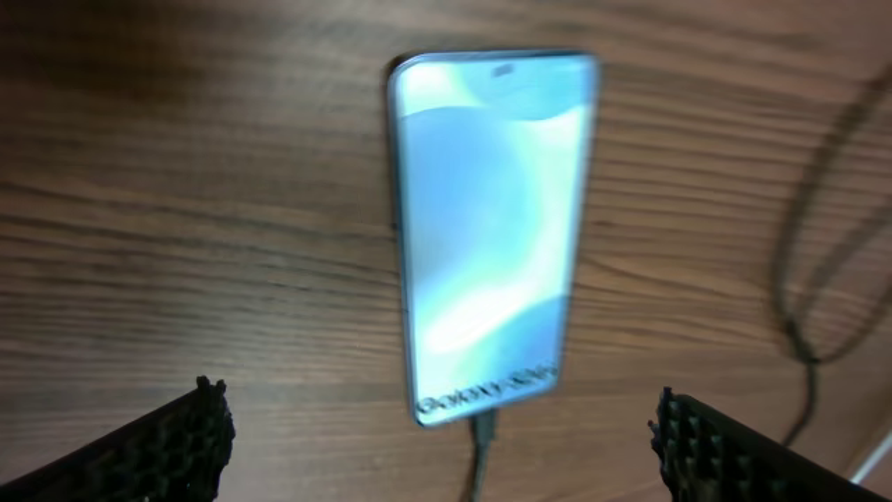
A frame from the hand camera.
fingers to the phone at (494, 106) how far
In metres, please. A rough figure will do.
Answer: About 0.10 m.
